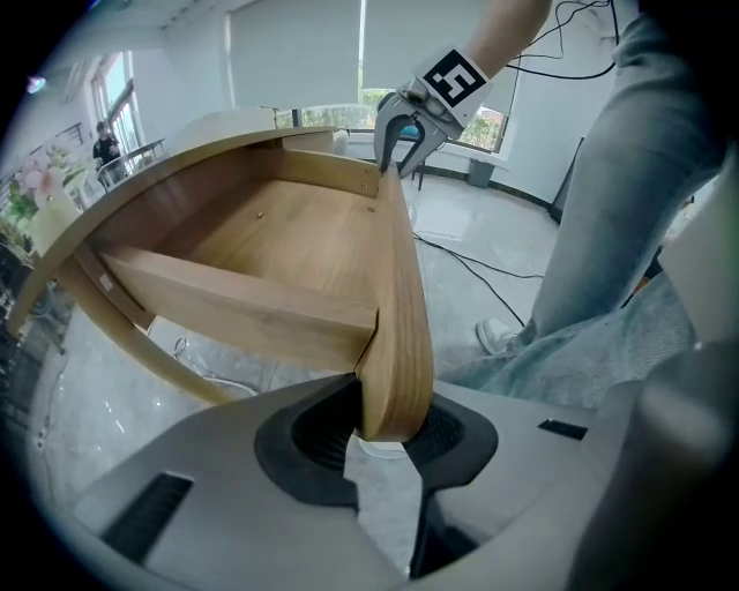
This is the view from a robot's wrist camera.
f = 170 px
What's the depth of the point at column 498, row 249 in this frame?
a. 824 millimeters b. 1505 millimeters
a. 824 millimeters
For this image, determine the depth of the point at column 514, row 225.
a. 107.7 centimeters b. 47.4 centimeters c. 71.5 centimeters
a. 107.7 centimeters
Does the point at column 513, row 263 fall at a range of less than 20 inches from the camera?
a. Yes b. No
b. No
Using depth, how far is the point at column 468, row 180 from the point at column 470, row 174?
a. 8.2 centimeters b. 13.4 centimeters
a. 8.2 centimeters
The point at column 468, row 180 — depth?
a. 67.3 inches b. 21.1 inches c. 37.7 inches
a. 67.3 inches
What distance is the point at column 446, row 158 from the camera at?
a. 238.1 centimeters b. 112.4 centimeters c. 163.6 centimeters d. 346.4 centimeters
c. 163.6 centimeters
